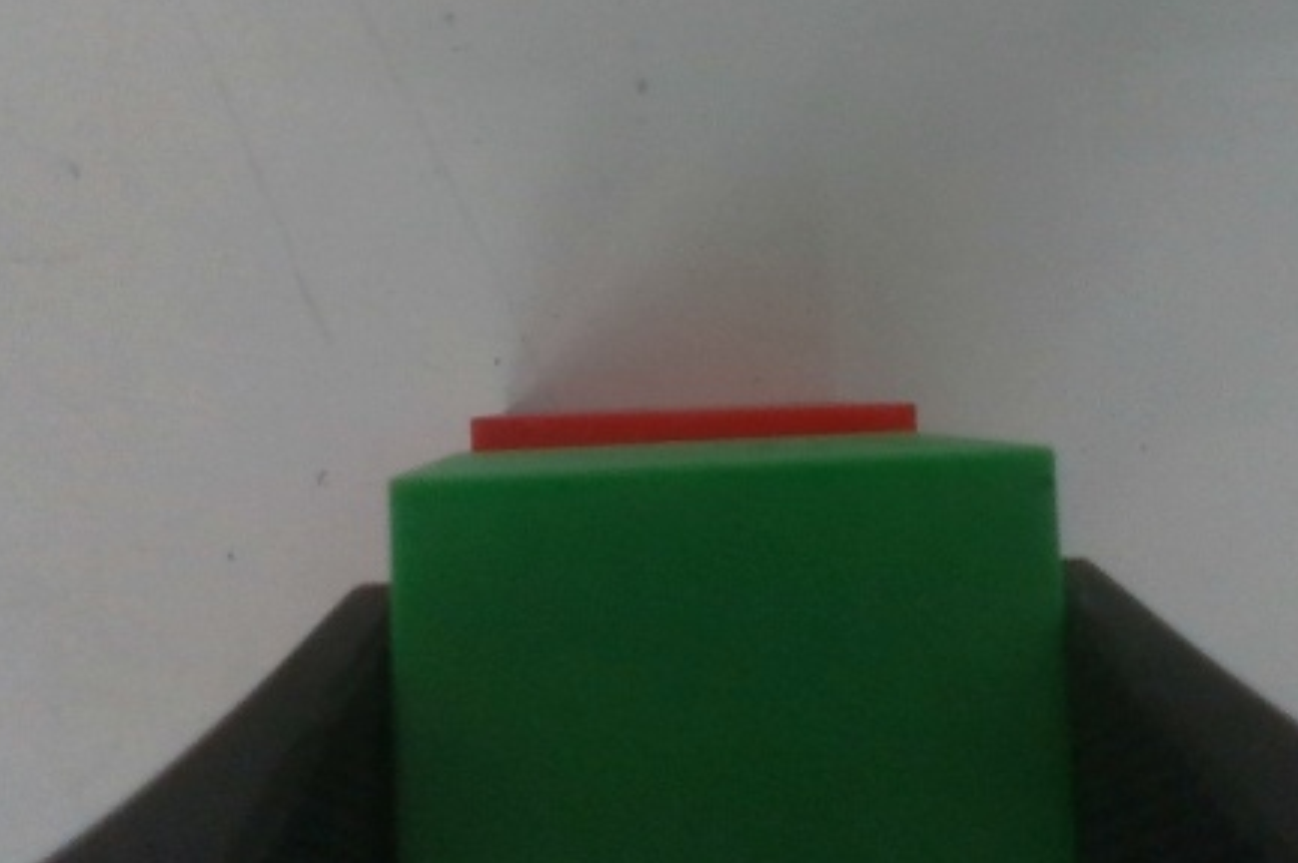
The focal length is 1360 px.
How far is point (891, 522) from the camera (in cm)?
11.4
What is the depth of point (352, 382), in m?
0.20
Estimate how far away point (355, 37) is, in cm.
20.3
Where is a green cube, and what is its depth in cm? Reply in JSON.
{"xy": [726, 630], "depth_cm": 11.1}
